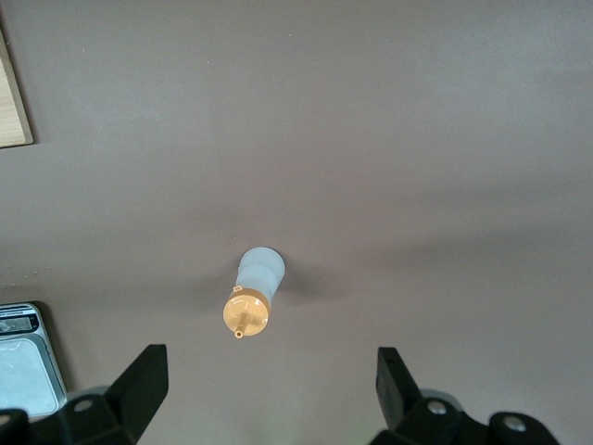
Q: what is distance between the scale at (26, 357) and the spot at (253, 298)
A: 17.5 inches
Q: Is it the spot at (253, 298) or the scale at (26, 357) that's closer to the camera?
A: the spot at (253, 298)
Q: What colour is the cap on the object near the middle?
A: Yellow-orange
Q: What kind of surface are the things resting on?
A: A smooth, plain grey surface
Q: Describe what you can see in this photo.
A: A small pale blue bottle with a yellow-orange cap is near the middle of a mostly empty grey surface. Part of a digital scale shows at the lower left, and the corner of a light wooden board shows at the upper left. Two black gripper fingers reach in from the bottom edge.
